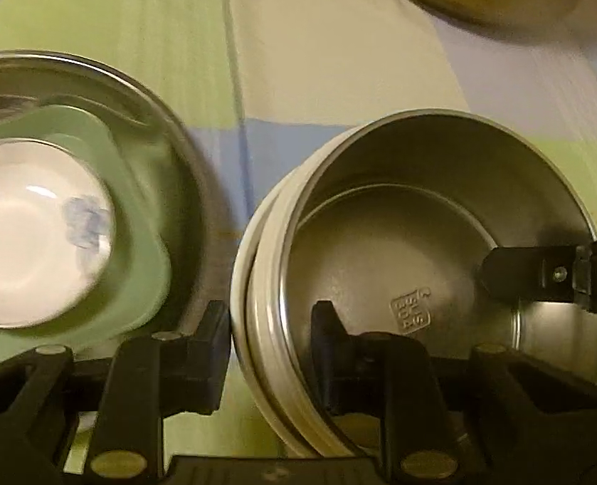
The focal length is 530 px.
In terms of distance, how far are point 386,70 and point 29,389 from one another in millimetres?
340

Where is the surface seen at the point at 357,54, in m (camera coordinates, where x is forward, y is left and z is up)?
(0.364, -0.043, 0.134)

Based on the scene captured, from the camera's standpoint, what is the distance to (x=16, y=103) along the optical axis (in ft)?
0.842

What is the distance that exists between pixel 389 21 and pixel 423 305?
10.96 inches

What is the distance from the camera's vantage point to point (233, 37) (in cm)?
34.3

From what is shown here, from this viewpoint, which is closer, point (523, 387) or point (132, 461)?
point (132, 461)

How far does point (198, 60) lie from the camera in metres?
0.333

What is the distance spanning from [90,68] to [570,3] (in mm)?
386

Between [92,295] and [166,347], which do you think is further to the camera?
[92,295]

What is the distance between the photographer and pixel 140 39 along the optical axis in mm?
329

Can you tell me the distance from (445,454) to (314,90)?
302mm

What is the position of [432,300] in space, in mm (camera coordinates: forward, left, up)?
(192, -50, -22)

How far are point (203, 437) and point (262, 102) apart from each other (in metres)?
0.203

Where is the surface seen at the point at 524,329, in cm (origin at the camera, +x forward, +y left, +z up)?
(18.7, -8.6, -3.4)

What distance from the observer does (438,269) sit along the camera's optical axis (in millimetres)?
194

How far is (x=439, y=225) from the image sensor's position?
194mm

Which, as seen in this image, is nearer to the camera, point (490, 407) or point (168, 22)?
point (490, 407)

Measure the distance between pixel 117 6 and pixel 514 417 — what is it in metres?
0.365

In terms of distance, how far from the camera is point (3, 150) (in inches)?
9.79

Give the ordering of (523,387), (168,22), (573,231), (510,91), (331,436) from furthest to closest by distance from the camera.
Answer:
1. (510,91)
2. (168,22)
3. (573,231)
4. (331,436)
5. (523,387)

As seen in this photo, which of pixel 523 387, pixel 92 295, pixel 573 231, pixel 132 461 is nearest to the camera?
pixel 132 461

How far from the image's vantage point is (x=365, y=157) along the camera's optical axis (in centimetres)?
17.0

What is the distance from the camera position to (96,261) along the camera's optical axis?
24.5cm
